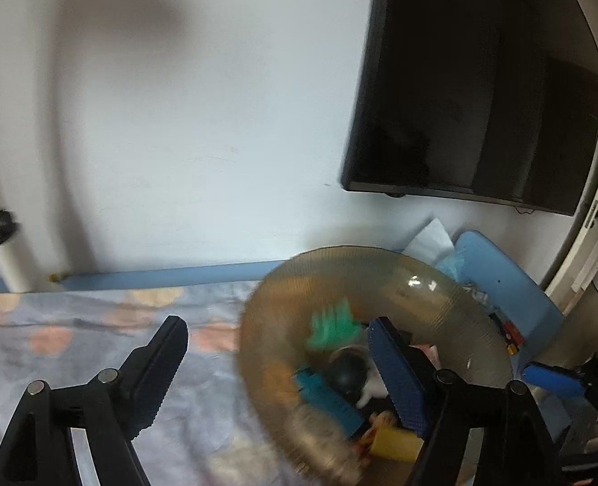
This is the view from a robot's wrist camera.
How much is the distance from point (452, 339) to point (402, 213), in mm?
About 206 mm apart.
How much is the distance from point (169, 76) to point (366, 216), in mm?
About 308 mm apart.
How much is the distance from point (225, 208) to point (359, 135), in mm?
About 179 mm apart.
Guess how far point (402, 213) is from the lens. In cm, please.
It's roughly 41.0 cm from the lens.
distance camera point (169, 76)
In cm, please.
20.9 cm or so.
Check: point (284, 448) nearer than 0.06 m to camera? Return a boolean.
false
